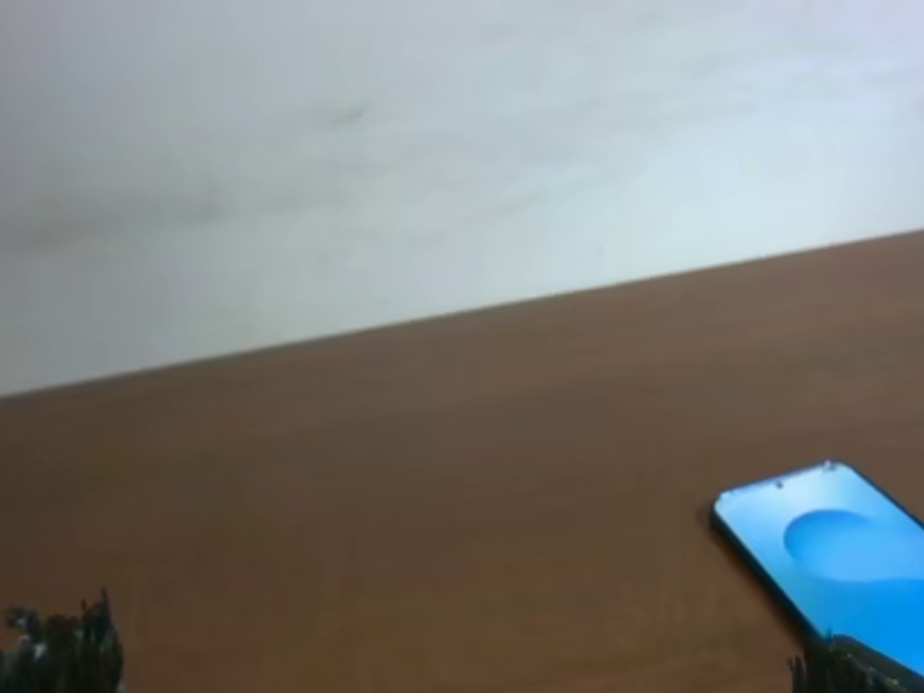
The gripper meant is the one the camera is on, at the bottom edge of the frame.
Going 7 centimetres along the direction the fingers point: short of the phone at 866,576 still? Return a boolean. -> True
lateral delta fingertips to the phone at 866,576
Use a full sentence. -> The left/right gap between the gripper fingers and the phone at 866,576 measures 16.2 centimetres right.
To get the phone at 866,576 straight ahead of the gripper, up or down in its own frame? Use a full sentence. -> To aim directly at the phone at 866,576, the end effector must shift, in its own frame, down.
